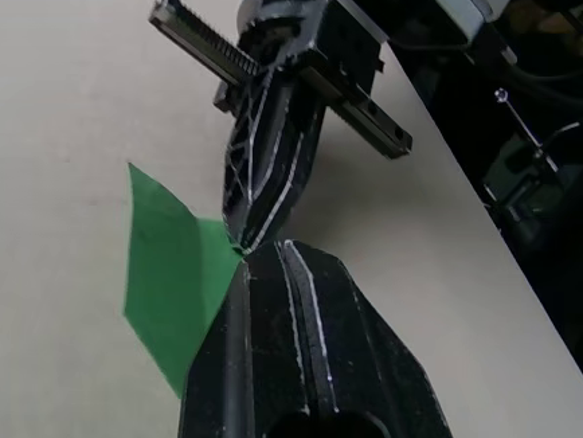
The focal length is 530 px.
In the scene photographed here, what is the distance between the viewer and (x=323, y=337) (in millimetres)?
66

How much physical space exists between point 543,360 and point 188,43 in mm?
188

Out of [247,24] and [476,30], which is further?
[247,24]

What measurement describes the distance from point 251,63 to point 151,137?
0.184ft

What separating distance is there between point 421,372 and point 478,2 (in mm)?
158

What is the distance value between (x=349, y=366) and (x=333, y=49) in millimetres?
164

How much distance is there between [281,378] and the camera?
61 millimetres

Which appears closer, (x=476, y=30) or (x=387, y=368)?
(x=387, y=368)

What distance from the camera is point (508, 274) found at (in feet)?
0.81

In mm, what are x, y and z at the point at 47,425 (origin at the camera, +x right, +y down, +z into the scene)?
(-66, 56, 138)

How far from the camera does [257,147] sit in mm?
211

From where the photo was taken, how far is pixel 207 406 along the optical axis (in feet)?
0.20

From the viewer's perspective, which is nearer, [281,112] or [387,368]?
[387,368]

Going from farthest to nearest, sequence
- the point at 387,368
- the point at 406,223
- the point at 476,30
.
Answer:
1. the point at 406,223
2. the point at 476,30
3. the point at 387,368

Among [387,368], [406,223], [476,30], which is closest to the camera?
[387,368]

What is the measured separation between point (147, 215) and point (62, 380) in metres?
0.07

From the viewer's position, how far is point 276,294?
0.241ft

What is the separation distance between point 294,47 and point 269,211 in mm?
65

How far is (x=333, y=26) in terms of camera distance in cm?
20.7

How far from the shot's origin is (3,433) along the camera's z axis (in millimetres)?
132

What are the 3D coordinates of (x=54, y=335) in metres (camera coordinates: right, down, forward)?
(-0.072, 0.035, 0.155)

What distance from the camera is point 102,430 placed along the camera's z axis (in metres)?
0.14

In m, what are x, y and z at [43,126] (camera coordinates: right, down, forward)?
(-0.107, -0.040, 0.220)
